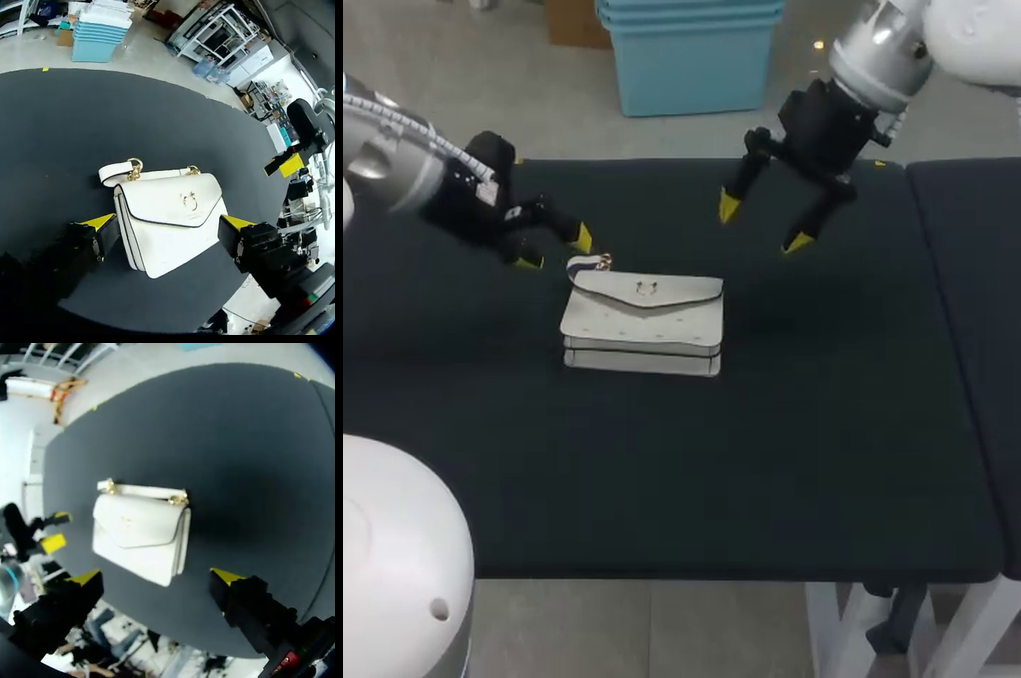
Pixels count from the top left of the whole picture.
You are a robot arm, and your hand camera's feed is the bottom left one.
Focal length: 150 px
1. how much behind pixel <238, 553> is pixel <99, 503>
71mm
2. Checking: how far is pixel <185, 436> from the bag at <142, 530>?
184mm
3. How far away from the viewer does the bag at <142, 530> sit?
237mm
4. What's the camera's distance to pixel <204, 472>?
240mm
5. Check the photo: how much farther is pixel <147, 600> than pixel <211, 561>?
82mm
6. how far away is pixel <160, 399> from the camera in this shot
258mm
